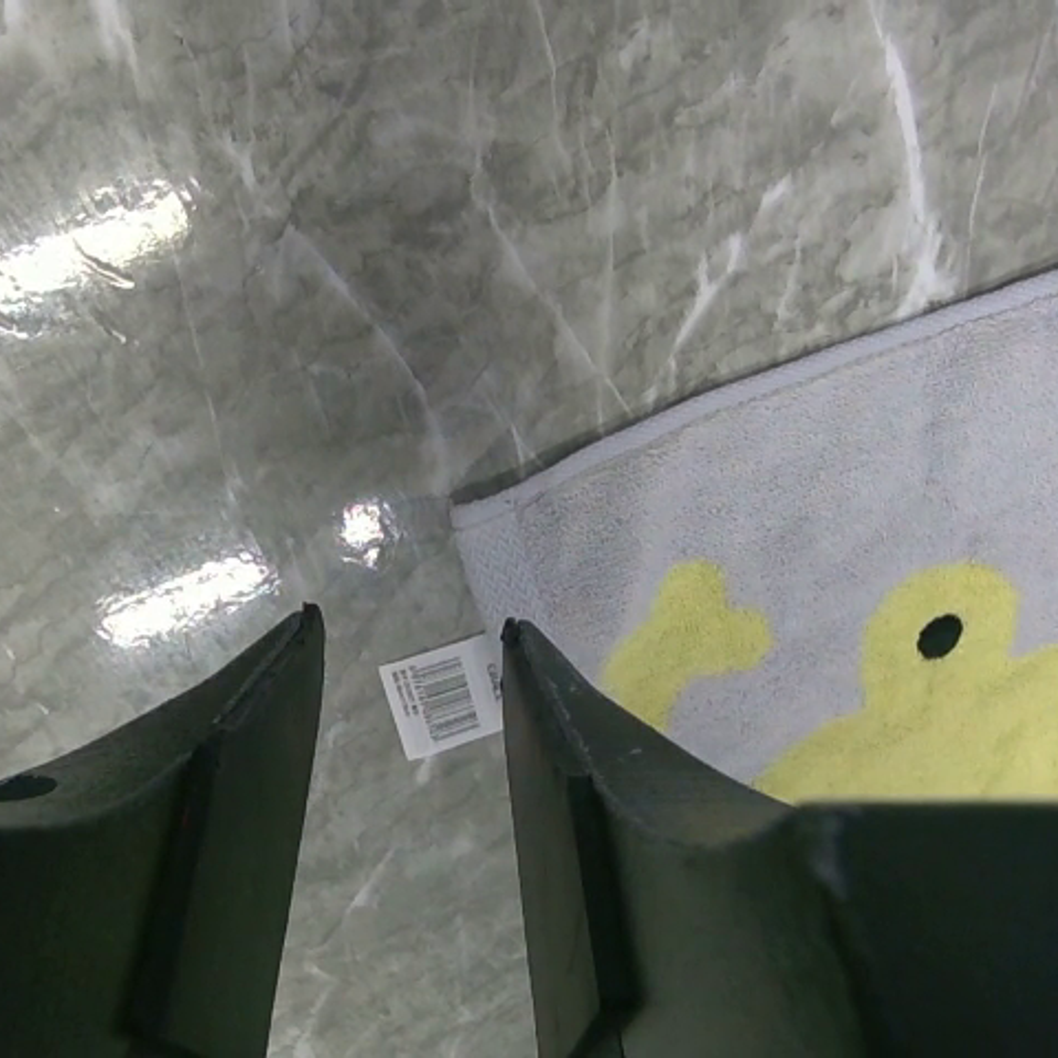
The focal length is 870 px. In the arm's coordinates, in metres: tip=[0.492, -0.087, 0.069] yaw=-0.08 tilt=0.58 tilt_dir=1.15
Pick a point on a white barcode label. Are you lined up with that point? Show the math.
White barcode label: at (444, 693)
Spot straight below the gripper: (372, 535)
Offset right in the picture: about 0.018 m
Offset up in the picture: about -0.045 m
Picture right, in the arm's axes = (cos(yaw), sin(yaw)) = (cos(-0.08), sin(-0.08)) = (0.997, -0.080)
Picture up, in the arm's axes = (-sin(yaw), cos(yaw)) = (0.080, 0.997)
Move = offset right * picture right + offset up * picture up = 0.018 * (0.997, -0.080) + (-0.045) * (0.080, 0.997) = (0.014, -0.046) m
New position = tip + move = (0.492, -0.087) + (0.014, -0.046) = (0.506, -0.133) m
Distance to move = sqrt(0.014^2 + (-0.046)^2) = 0.048 m
Lined up (within 0.02 m)? 0.048 >= 0.02, so no
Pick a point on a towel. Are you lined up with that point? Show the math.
Towel: at (856, 571)
Spot straight below the gripper: (372, 535)
Offset right in the picture: about 0.130 m
Offset up in the picture: about -0.020 m
Picture right, in the arm's axes = (cos(yaw), sin(yaw)) = (cos(-0.08), sin(-0.08)) = (0.997, -0.080)
Picture up, in the arm's axes = (-sin(yaw), cos(yaw)) = (0.080, 0.997)
Move = offset right * picture right + offset up * picture up = 0.130 * (0.997, -0.080) + (-0.020) * (0.080, 0.997) = (0.128, -0.030) m
New position = tip + move = (0.492, -0.087) + (0.128, -0.030) = (0.620, -0.117) m
Distance to move = sqrt(0.128^2 + (-0.030)^2) = 0.131 m
Lined up (within 0.02 m)? 0.131 >= 0.02, so no
